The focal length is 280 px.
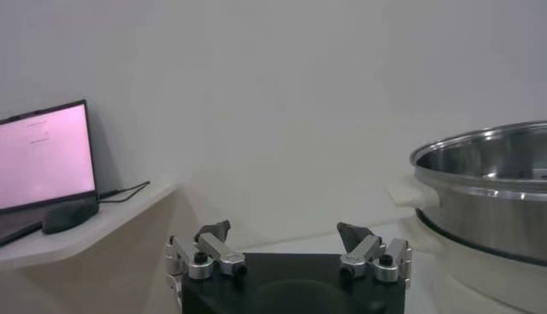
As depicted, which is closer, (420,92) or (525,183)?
(525,183)

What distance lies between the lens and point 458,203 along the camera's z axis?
0.285 meters

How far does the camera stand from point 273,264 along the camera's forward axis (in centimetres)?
16.0

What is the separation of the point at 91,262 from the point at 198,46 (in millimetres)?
675

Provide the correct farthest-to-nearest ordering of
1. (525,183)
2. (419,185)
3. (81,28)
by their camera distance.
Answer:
(81,28) → (419,185) → (525,183)

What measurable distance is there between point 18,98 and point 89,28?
0.911ft

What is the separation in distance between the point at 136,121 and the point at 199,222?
303 millimetres

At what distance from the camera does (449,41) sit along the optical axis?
0.589m

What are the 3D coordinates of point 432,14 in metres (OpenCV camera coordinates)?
(0.332, -0.302, 0.584)

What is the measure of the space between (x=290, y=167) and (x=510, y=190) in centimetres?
47.3

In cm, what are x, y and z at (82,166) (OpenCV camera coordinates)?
(-46.8, 2.1, 67.8)

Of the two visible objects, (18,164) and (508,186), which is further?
(18,164)

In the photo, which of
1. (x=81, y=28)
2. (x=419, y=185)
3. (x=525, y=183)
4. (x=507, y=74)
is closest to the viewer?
(x=525, y=183)

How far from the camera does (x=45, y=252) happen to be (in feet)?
1.263

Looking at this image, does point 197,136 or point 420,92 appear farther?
point 197,136

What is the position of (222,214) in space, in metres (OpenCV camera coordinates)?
(-0.135, 0.146, 0.726)

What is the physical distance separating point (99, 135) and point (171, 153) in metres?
0.198

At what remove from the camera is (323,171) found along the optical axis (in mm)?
674

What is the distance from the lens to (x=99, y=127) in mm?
719

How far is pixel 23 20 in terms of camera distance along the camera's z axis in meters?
0.688

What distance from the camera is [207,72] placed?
66.4 centimetres

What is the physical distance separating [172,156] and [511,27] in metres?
0.803

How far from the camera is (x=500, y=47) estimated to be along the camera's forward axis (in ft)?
1.900
